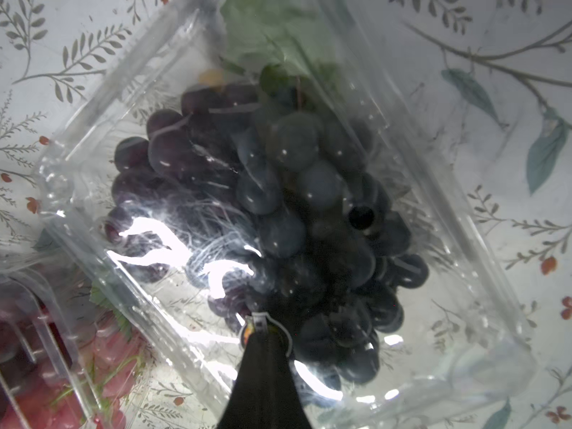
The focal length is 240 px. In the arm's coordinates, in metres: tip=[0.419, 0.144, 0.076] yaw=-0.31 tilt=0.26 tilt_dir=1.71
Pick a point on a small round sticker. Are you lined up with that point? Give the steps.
Small round sticker: at (246, 332)
Going straight down, the gripper lands at: (280, 269)
Gap right in the picture ≈ -0.008 m
Gap up in the picture ≈ 0.007 m, after correcting for the viewing angle (in raw pixels, the point is below the landing spot)
Picture right, in the arm's axes = (cos(yaw), sin(yaw)) = (cos(-0.31), sin(-0.31)) = (0.952, -0.305)
Picture up, in the arm's axes = (-sin(yaw), cos(yaw)) = (0.305, 0.952)
Move = gap right × picture right + gap up × picture up = -0.008 × (0.952, -0.305) + 0.007 × (0.305, 0.952) = (-0.005, 0.009) m
Goal = tip + move = (0.419, 0.144) + (-0.005, 0.009) = (0.414, 0.153) m
Length of the move = √((-0.005)² + 0.009²) = 0.010 m
Lined up (within 0.02 m)? 0.010 < 0.02, so yes
